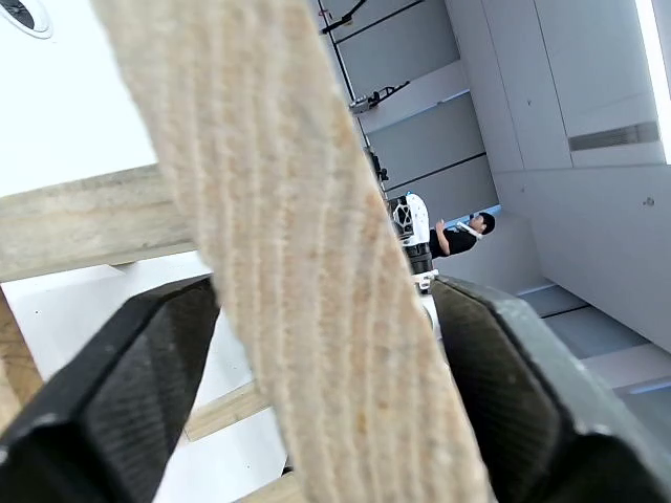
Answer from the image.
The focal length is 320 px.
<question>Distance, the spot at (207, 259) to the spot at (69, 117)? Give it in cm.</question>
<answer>About 34.0 cm</answer>
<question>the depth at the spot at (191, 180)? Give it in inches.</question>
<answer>About 2.5 in</answer>
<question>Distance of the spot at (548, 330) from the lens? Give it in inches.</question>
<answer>About 2.4 in</answer>
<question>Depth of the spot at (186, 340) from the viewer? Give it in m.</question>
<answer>About 0.073 m</answer>
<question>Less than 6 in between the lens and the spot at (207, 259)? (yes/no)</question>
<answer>Yes</answer>
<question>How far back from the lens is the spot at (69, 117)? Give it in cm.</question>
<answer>About 28.6 cm</answer>
